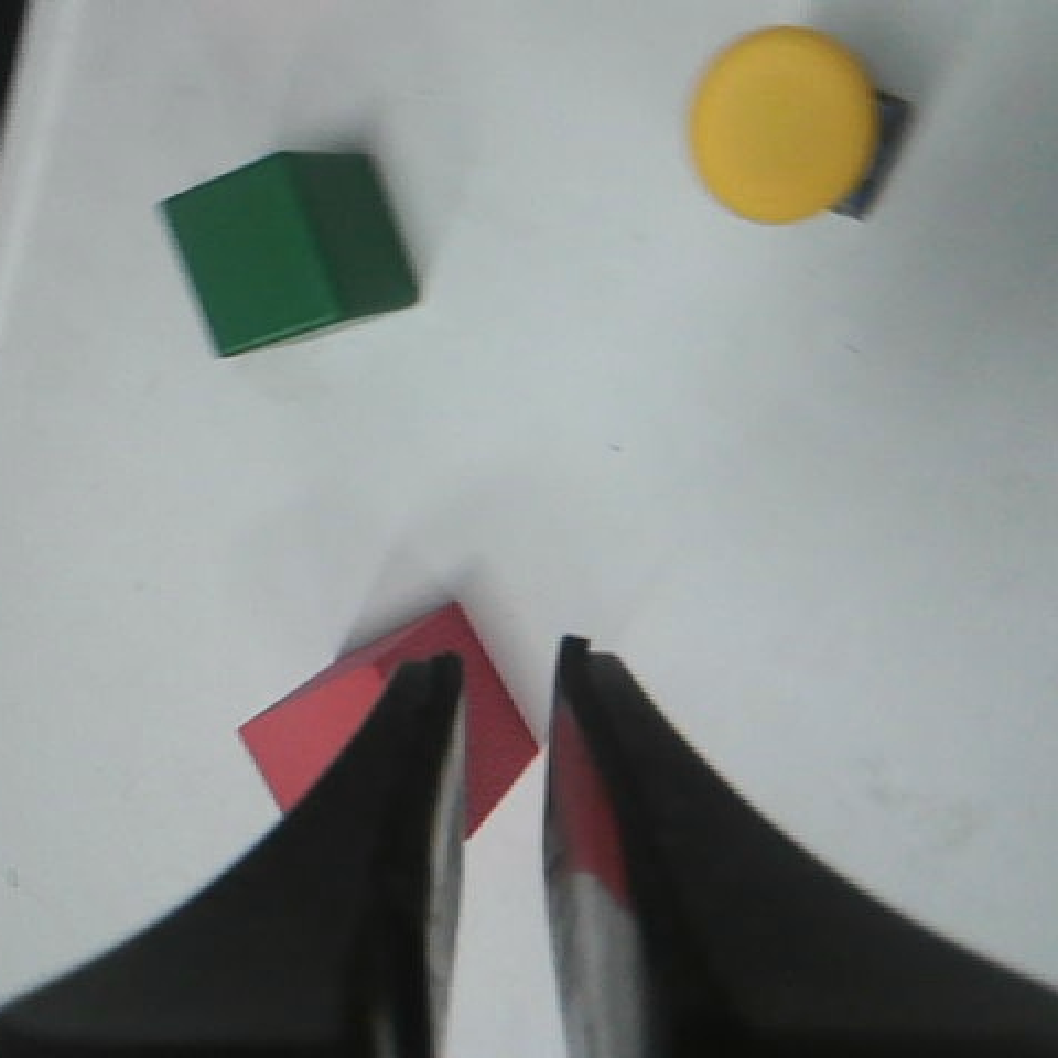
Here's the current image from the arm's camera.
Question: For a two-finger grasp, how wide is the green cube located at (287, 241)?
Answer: about 6.1cm

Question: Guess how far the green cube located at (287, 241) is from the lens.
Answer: about 29.2cm

